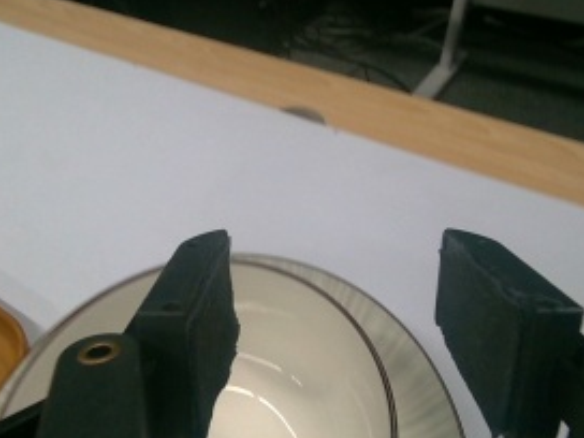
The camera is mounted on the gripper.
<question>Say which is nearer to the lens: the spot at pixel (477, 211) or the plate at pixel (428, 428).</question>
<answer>The plate at pixel (428, 428).</answer>
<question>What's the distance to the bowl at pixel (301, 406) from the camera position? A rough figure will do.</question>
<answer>195 millimetres.</answer>
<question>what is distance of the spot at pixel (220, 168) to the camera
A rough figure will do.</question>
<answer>319 millimetres.</answer>
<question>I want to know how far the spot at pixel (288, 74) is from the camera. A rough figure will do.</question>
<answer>438 millimetres.</answer>
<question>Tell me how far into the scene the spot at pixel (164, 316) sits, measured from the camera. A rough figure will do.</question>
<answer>69 millimetres.</answer>
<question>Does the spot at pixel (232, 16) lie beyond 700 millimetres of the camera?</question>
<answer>Yep.</answer>
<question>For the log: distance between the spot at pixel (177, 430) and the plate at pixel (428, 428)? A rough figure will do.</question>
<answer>132 millimetres.</answer>
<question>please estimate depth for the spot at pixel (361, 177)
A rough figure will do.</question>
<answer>309 millimetres.</answer>
